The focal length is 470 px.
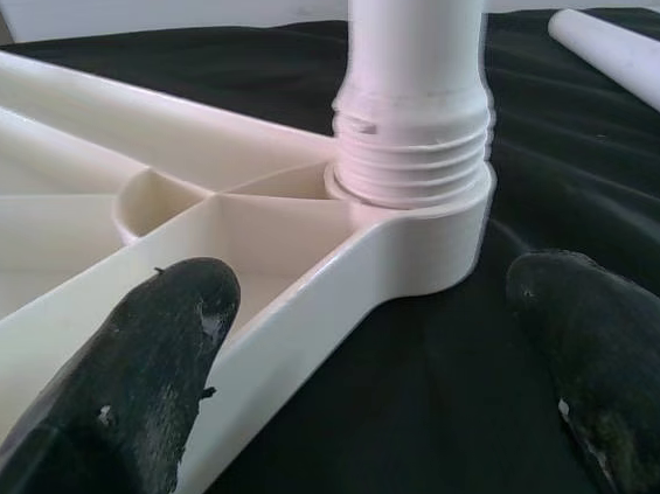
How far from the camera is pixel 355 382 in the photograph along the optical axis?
0.15 metres

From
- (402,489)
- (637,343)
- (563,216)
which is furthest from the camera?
(563,216)

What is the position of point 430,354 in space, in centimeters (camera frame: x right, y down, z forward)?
(3.2, 3.5, 15.3)

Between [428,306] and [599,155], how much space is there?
0.493ft

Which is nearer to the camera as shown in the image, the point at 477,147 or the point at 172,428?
the point at 172,428

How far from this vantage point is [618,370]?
6.7 cm

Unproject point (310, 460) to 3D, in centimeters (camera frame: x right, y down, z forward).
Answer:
(-0.5, 5.7, 12.8)

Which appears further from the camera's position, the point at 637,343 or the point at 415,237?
the point at 415,237

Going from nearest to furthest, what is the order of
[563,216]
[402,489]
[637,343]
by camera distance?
[637,343] → [402,489] → [563,216]

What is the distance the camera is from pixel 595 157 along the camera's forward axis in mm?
246

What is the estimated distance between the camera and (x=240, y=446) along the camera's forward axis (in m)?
0.13

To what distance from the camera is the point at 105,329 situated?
0.07 meters

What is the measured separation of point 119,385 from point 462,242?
0.415ft

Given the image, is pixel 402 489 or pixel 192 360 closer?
pixel 192 360

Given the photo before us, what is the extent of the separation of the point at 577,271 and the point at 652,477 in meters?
0.03

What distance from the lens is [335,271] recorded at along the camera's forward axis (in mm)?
141

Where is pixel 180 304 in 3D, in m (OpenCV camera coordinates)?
(-0.024, 0.009, 0.074)

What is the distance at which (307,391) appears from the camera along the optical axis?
0.15 metres

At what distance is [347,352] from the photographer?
0.512ft

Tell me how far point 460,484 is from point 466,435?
0.01 m

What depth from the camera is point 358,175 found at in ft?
0.50
